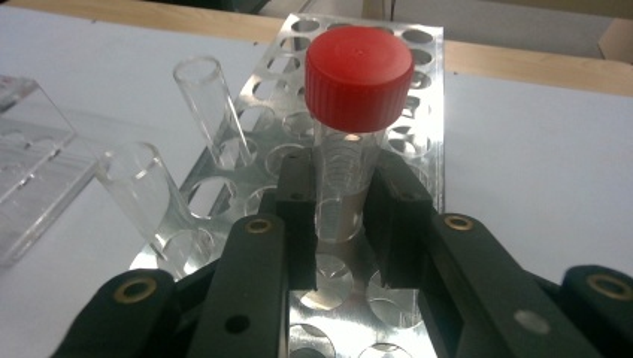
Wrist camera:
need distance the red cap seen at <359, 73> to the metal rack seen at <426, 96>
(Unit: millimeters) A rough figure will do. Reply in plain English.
That's roughly 119 mm.
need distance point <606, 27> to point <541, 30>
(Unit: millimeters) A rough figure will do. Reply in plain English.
That's roughly 392 mm.
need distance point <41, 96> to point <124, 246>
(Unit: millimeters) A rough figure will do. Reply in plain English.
That's roughly 98 mm.
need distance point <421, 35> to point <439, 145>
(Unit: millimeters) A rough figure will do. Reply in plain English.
That's roughly 97 mm.
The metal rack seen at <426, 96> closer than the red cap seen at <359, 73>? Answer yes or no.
No
